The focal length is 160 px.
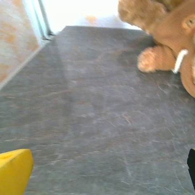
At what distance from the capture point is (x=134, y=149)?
18.8 cm

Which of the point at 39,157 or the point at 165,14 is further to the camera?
the point at 165,14

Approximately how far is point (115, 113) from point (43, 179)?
0.394 feet

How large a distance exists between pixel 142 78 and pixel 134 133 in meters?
0.114

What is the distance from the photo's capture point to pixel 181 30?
0.830 feet

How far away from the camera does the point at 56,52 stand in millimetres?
366

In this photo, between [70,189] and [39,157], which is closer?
[70,189]

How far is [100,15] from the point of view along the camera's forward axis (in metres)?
0.430

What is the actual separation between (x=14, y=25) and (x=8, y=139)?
1.005 feet

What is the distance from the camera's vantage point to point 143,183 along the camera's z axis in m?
0.162

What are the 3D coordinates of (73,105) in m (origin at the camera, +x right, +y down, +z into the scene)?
(-0.036, 0.012, 0.248)

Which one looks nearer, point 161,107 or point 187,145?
point 187,145

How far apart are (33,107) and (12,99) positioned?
46mm

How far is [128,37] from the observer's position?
39.6cm

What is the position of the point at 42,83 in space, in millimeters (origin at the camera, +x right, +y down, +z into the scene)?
(-98, -25, 292)

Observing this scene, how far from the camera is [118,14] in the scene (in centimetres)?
34.1

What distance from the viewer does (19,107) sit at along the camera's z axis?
25.3 cm

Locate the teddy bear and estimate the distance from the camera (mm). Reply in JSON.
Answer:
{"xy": [194, 48], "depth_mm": 215}
